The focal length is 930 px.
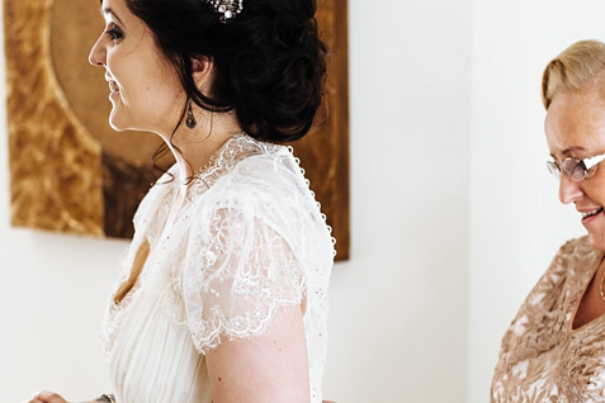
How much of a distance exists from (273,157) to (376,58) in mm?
789

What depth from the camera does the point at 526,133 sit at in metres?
1.91

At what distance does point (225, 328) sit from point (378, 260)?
96 cm

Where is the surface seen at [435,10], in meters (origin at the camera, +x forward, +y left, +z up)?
(1.85, -0.26, 0.37)

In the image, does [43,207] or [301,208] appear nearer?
[301,208]

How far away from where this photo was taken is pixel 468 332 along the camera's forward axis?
186cm

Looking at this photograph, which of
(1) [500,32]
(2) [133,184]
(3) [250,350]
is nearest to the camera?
(3) [250,350]

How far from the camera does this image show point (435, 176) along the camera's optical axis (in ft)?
6.16

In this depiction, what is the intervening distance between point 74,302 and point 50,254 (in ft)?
0.52

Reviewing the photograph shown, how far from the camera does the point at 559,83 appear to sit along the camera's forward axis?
1.39 metres

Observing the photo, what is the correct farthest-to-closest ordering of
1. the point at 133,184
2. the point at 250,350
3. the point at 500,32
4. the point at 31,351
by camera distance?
the point at 31,351
the point at 133,184
the point at 500,32
the point at 250,350

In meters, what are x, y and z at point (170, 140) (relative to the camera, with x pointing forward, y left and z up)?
(1.26, 0.18, 0.08)

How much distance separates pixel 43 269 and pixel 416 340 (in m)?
1.17

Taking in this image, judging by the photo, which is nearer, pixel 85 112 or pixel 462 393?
pixel 462 393

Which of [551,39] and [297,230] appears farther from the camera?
[551,39]

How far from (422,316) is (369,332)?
0.14 meters

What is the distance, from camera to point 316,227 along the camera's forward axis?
117cm

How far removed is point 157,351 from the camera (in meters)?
1.18

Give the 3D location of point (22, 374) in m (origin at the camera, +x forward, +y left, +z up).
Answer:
(2.67, 0.81, -0.50)

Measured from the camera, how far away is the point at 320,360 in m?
1.25

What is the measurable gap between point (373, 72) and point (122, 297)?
82 cm

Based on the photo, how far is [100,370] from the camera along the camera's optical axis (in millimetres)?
2457

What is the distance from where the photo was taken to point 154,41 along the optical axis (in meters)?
1.19
